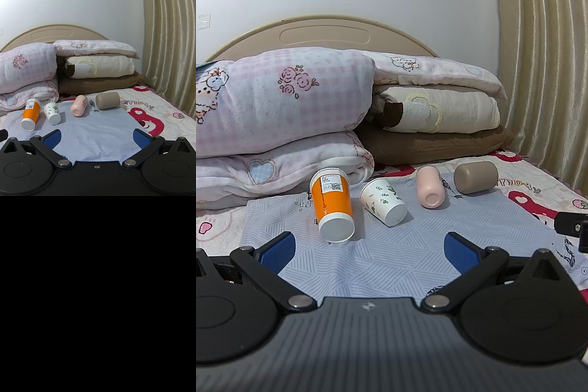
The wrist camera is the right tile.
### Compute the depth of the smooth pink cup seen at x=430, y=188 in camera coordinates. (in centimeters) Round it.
Roughly 48cm.

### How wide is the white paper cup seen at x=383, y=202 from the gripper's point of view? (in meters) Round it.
Looks like 0.06m.

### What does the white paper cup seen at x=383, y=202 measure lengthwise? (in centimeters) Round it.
close to 10cm

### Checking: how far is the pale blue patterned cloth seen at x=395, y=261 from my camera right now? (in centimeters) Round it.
About 36cm.

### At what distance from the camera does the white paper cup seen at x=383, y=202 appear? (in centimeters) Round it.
It's roughly 43cm from the lens.

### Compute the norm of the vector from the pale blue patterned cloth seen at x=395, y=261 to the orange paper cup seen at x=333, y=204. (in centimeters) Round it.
Estimated: 14cm.

